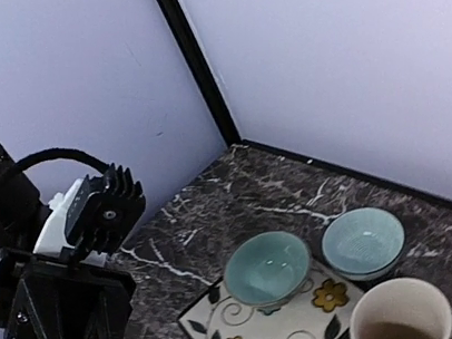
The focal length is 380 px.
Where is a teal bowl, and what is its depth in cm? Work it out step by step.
Pixel: (267, 270)
Endpoints: (249, 304), (285, 232)
Span in the image = sqrt((285 - 249)**2 + (304 - 232)**2) = 80 px
True span ~ 11.1 cm
Distance = focal length * true span / span in the image = 380 * 11.1 / 80 = 52.7 cm
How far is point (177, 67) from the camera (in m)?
0.795
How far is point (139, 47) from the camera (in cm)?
72.3
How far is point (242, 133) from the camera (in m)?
0.898
